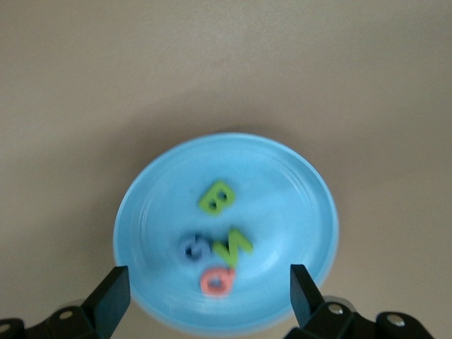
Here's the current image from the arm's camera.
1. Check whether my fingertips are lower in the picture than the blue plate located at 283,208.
yes
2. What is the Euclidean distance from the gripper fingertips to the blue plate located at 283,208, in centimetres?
11.5 cm
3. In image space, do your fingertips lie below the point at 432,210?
yes
